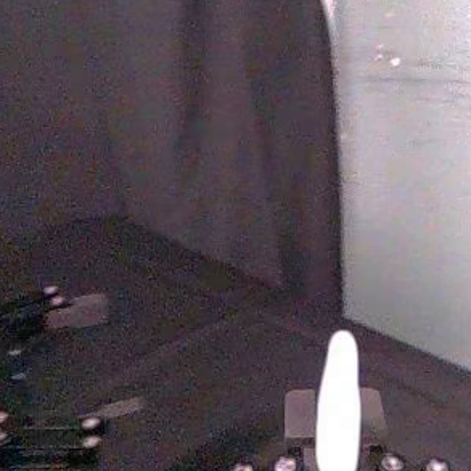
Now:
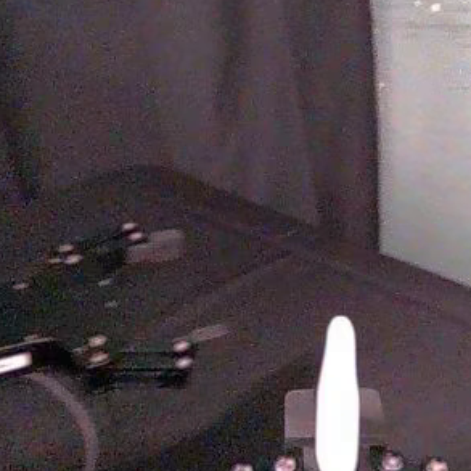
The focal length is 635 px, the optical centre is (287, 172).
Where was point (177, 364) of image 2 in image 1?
[84, 442]
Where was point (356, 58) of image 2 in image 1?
[316, 110]
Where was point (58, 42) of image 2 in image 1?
[10, 89]
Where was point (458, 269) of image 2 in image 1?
[420, 324]
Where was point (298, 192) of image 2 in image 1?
[257, 243]
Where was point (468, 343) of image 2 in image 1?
[410, 411]
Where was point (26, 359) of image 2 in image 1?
out of view
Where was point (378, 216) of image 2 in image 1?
[339, 269]
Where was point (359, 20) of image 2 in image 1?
[319, 72]
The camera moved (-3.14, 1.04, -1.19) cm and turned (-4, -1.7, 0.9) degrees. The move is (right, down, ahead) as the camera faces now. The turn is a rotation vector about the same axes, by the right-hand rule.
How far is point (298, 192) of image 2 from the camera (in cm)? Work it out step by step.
Same point in image 1: (257, 243)
Lens distortion: small
Corrected for the turn = (257, 243) rotated by (4, 1.7, -0.9) degrees = (277, 199)
Parallax in x = 277 - 298 = -21 px
Pixels from centre = 277 - 287 = -10 px
Depth = (focal length * move right - pixels from centre * move ahead) / parallax = (635 * (-3.14) - (-10) * (-1.19)) / (-21) = (-1993.9 - 11.9) / (-21) = -2005.8 / (-21) = 95.5 cm
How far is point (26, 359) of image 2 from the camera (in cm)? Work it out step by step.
Same point in image 1: out of view, so can't triangulate
Depth: about 31.4 cm
